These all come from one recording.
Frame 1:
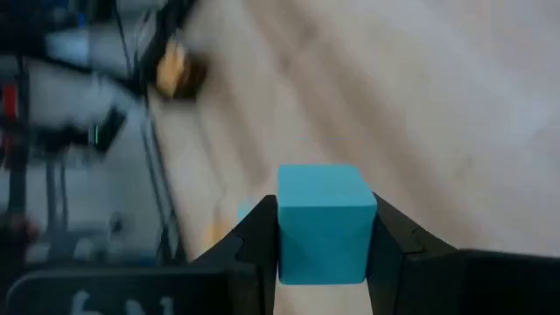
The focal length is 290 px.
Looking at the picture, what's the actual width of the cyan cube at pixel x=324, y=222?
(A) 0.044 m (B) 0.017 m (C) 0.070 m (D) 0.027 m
(D) 0.027 m
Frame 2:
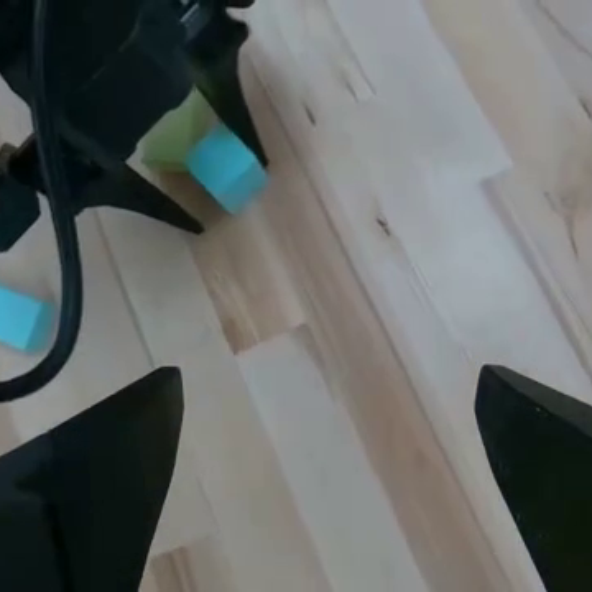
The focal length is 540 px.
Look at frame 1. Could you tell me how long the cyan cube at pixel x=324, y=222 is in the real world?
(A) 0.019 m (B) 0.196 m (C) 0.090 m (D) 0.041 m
(D) 0.041 m
